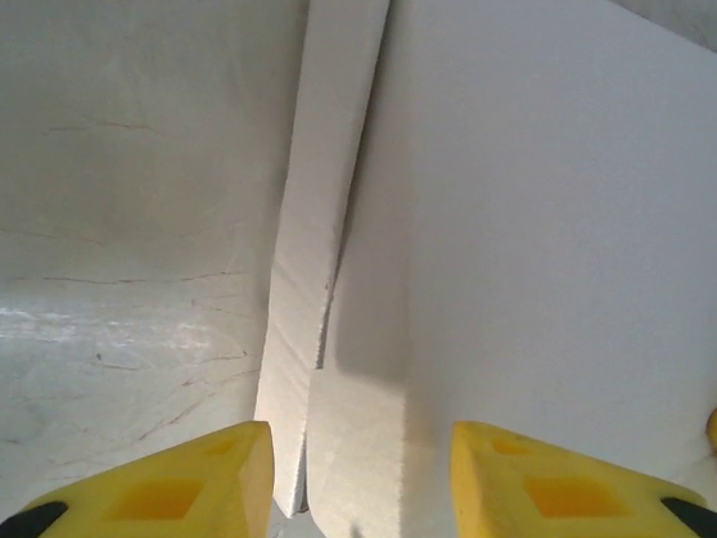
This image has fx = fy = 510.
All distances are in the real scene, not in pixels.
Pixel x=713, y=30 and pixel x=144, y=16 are 219 millimetres apart.
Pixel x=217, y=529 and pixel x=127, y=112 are 77 millimetres apart.
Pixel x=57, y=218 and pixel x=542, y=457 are 97 millimetres apart.
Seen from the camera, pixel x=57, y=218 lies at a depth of 98 millimetres.
